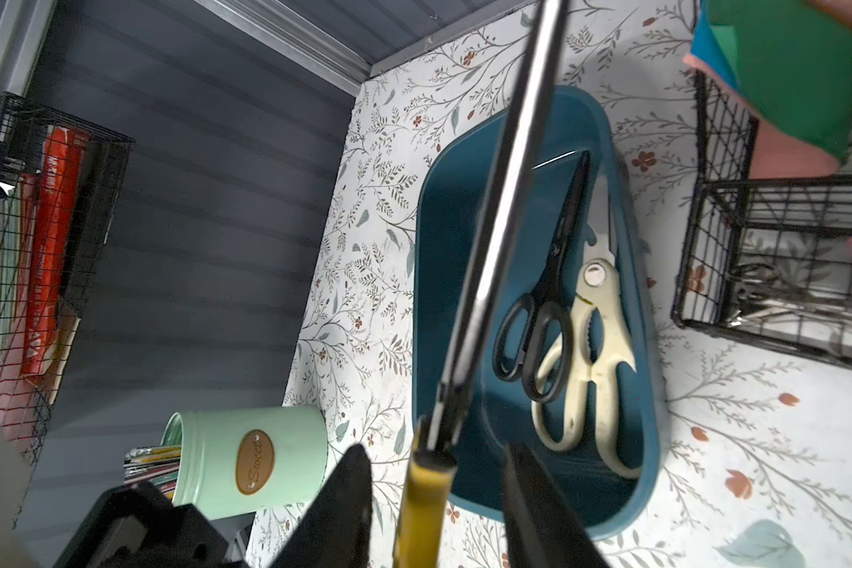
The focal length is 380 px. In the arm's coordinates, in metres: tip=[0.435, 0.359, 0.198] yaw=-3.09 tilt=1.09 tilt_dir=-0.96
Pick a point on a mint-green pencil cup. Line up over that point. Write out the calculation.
Mint-green pencil cup: pixel (254, 455)
Going straight down, the gripper lands at: (674, 438)
Offset right in the image ≈ -0.385 m
Offset up in the image ≈ -0.027 m
Image right, in the arm's axes = (cos(yaw), sin(yaw)) = (cos(-3.09), sin(-3.09)) = (-0.999, -0.052)
Image up, in the arm's axes = (-sin(yaw), cos(yaw)) = (0.052, -0.999)
Move = offset right * image right + offset up * image up = -0.385 * (-0.999, -0.052) + (-0.027) * (0.052, -0.999) = (0.383, 0.047) m
Goal = tip + move = (0.435, 0.359) + (0.383, 0.047) = (0.818, 0.406) m
Length of the move = sqrt(0.383^2 + 0.047^2) = 0.386 m
Lined up before moving (within 0.02 m)? 0.386 >= 0.02, so no
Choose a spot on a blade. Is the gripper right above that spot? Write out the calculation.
Blade: pixel (600, 226)
Going straight down, the gripper lands at: (674, 438)
Offset right in the image ≈ -0.016 m
Offset up in the image ≈ 0.124 m
Image right, in the arm's axes = (cos(yaw), sin(yaw)) = (cos(-3.09), sin(-3.09)) = (-0.999, -0.052)
Image up, in the arm's axes = (-sin(yaw), cos(yaw)) = (0.052, -0.999)
Move = offset right * image right + offset up * image up = -0.016 * (-0.999, -0.052) + 0.124 * (0.052, -0.999) = (0.022, -0.123) m
Goal = tip + move = (0.435, 0.359) + (0.022, -0.123) = (0.457, 0.236) m
Length of the move = sqrt(0.022^2 + (-0.123)^2) = 0.125 m
Lined up (within 0.02 m)? 0.125 >= 0.02, so no
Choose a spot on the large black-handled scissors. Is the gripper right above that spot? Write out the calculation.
Large black-handled scissors: pixel (541, 303)
Going straight down, the gripper lands at: (674, 438)
Offset right in the image ≈ -0.069 m
Offset up in the image ≈ 0.084 m
Image right, in the arm's axes = (cos(yaw), sin(yaw)) = (cos(-3.09), sin(-3.09)) = (-0.999, -0.052)
Image up, in the arm's axes = (-sin(yaw), cos(yaw)) = (0.052, -0.999)
Move = offset right * image right + offset up * image up = -0.069 * (-0.999, -0.052) + 0.084 * (0.052, -0.999) = (0.073, -0.080) m
Goal = tip + move = (0.435, 0.359) + (0.073, -0.080) = (0.508, 0.279) m
Length of the move = sqrt(0.073^2 + (-0.080)^2) = 0.108 m
Lined up (within 0.02 m)? 0.108 >= 0.02, so no
